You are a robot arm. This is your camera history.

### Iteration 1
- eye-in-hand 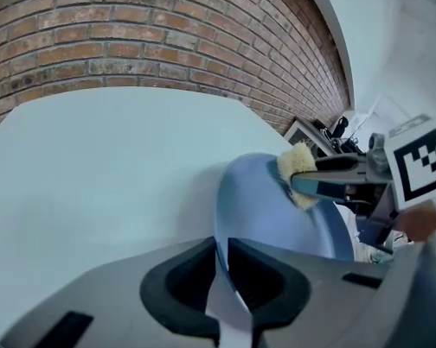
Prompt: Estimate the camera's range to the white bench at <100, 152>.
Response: Roughly 14.7 cm.

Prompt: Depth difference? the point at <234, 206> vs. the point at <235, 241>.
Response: Roughly 5.3 cm.


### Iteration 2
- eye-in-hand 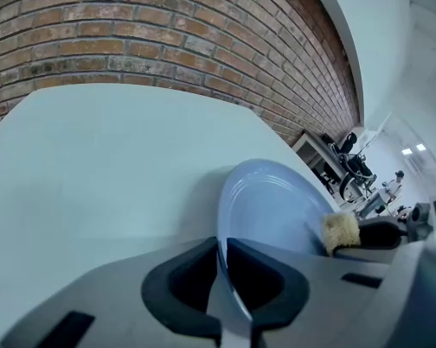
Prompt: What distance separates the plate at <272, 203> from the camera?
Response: Roughly 18.1 cm.

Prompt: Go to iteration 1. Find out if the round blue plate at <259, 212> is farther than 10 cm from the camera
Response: Yes.

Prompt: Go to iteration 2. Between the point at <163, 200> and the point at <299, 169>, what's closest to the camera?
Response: The point at <163, 200>.

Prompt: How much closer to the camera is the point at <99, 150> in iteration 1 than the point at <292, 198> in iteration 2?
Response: 5.7 cm.

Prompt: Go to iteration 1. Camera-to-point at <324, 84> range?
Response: Roughly 89.4 cm.

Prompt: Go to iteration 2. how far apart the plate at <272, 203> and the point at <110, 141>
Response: Roughly 25.6 cm.

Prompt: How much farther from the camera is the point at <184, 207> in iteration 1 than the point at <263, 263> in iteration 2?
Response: 8.5 cm.

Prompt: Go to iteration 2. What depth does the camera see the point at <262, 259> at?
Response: Roughly 6.7 cm.

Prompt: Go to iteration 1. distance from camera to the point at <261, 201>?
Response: Roughly 16.9 cm.

